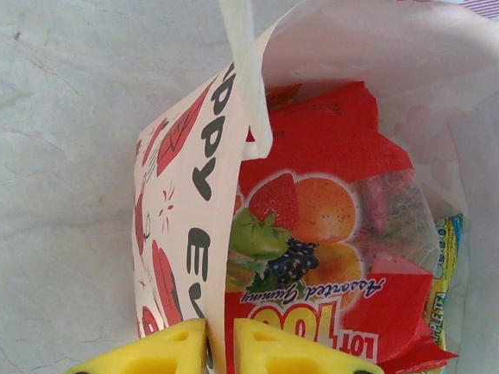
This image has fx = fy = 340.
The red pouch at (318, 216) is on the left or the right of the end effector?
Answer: I'd say right.
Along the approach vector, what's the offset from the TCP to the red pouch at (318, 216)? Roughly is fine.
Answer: 3in.
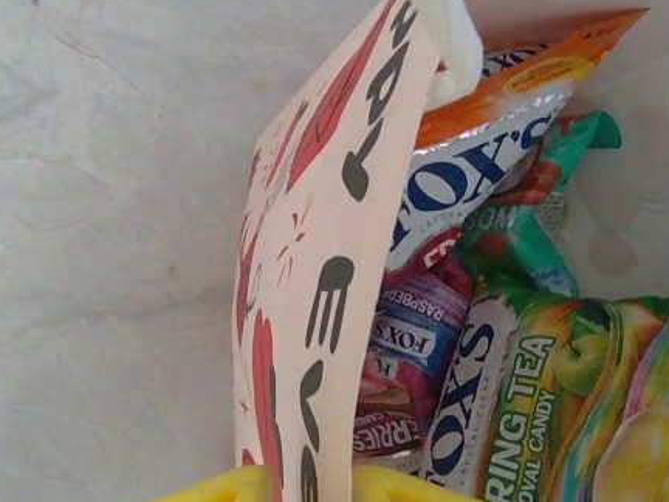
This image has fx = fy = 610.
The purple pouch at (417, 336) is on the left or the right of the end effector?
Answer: I'd say right.
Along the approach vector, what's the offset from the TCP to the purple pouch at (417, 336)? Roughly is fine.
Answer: 6in.
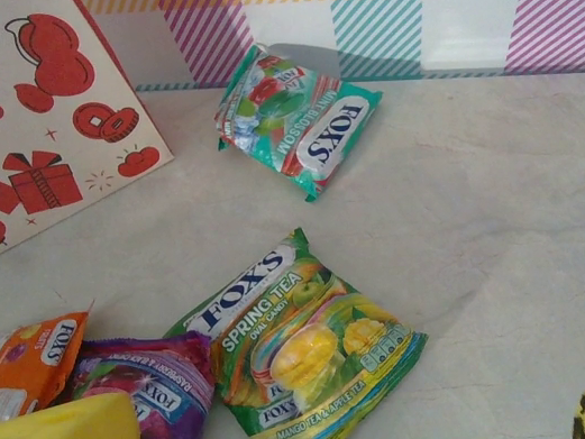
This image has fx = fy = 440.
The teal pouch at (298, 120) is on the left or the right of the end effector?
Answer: I'd say left.
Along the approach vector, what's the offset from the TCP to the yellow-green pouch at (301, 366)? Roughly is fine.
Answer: 6in.
